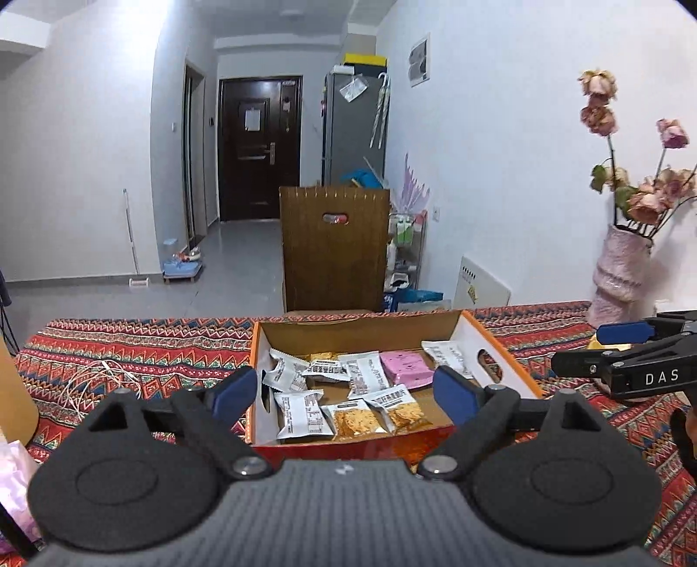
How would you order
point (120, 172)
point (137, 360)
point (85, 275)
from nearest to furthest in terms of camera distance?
point (137, 360) < point (120, 172) < point (85, 275)

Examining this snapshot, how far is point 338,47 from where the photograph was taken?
11.426ft

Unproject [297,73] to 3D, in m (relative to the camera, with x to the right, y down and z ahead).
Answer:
(-0.663, -2.930, 3.677)

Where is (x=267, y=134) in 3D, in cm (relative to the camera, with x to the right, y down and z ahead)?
(-107.8, -213.2, 402.4)

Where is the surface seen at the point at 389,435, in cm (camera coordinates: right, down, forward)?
(3.9, 13.0, 27.1)

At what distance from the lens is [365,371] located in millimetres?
439

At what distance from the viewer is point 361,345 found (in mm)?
483

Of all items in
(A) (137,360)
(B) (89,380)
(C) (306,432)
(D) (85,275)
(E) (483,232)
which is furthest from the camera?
(D) (85,275)

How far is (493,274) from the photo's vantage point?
4.175 ft

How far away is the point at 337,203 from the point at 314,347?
0.751 metres

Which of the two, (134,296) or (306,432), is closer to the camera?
(306,432)

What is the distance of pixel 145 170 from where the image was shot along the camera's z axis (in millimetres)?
2046

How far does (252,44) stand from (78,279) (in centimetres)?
346.2

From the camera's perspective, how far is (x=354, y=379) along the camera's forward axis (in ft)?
1.377

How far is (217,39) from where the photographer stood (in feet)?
10.050

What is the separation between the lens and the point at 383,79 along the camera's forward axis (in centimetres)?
244.9

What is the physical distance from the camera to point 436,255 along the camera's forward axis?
184.4 cm

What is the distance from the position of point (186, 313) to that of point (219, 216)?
2723 millimetres

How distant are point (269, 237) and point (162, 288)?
5.296 feet

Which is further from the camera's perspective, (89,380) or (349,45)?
(349,45)

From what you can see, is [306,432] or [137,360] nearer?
[306,432]

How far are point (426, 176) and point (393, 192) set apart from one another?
663mm

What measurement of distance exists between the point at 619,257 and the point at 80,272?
3.441 meters
